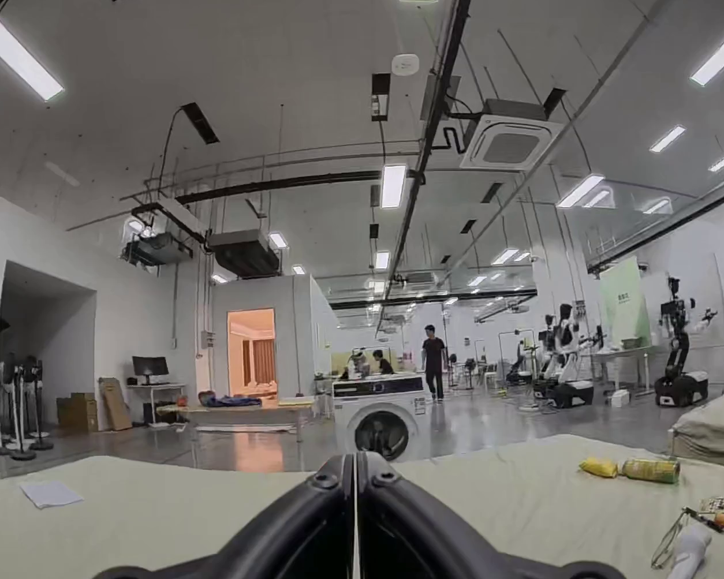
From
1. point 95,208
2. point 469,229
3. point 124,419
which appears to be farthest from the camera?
point 469,229

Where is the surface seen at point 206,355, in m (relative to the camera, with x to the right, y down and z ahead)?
(-3.380, 1.387, 6.510)

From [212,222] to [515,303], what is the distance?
8.043 m

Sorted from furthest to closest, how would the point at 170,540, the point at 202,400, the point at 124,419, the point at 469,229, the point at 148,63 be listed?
the point at 469,229, the point at 124,419, the point at 148,63, the point at 202,400, the point at 170,540

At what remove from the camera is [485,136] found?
3.358m

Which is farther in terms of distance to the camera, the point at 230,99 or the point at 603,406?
the point at 230,99

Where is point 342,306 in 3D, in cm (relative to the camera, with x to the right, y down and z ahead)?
(-51.7, 44.5, 875.7)

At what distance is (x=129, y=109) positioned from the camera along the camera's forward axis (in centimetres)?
428.5

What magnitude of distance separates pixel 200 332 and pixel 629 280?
26.746 ft

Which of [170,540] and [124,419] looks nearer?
[170,540]

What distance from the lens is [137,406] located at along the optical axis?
4901 millimetres

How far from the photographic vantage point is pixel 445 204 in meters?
9.039

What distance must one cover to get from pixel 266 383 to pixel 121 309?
12.264 feet

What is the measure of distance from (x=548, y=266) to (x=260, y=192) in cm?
701.2

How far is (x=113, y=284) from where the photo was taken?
15.846 feet

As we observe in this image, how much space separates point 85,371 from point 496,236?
33.509ft

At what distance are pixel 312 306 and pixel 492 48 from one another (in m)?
6.191

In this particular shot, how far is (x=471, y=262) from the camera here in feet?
31.306

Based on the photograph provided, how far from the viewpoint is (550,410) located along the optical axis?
4197mm

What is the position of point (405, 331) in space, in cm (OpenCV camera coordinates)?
(115.1, 108.9, 854.3)

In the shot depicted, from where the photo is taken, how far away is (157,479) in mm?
829

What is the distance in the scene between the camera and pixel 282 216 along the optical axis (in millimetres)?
8918

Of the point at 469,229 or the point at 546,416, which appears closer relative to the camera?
the point at 546,416
